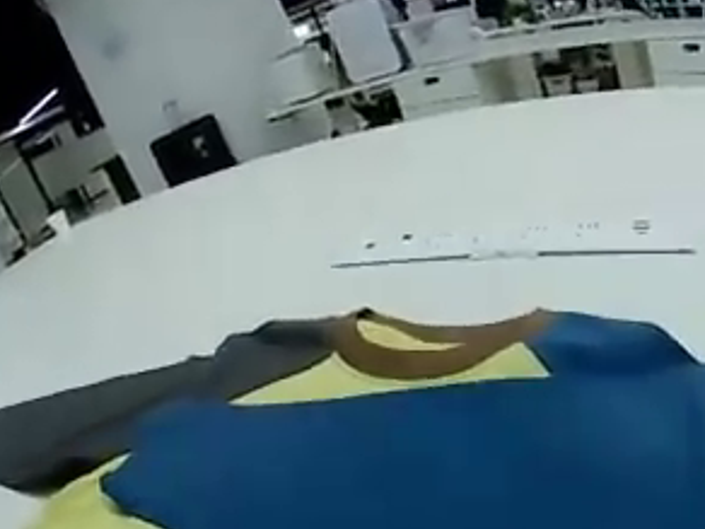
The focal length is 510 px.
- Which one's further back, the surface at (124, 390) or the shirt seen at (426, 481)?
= surface at (124, 390)
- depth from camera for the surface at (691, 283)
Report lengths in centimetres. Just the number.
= 25.7
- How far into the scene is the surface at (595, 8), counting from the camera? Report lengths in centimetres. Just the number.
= 421.8
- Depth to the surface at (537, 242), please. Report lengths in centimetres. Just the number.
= 35.9
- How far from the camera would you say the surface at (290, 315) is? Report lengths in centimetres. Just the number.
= 38.1
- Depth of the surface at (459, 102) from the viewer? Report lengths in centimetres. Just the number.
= 205.8
